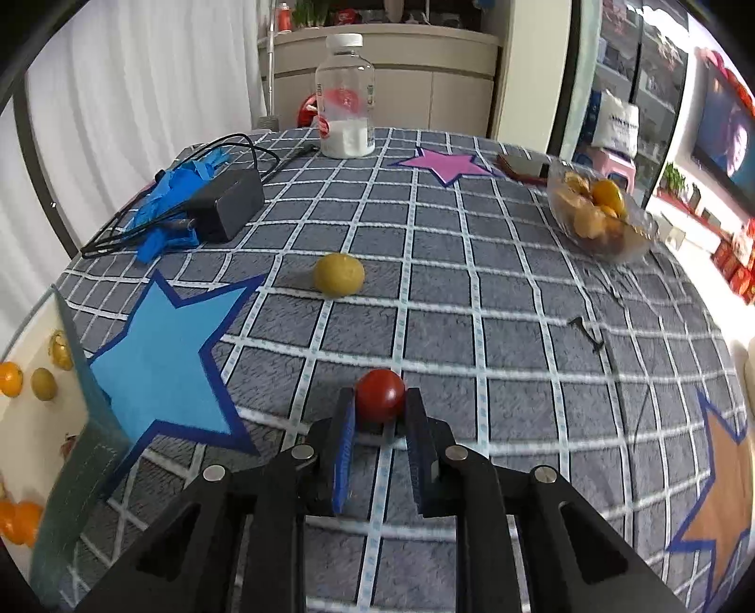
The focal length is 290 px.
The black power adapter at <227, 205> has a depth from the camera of 19 cm.
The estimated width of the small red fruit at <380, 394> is 2 cm.
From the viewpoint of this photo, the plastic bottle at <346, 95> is 25 cm away.
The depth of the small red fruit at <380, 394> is 11 cm.
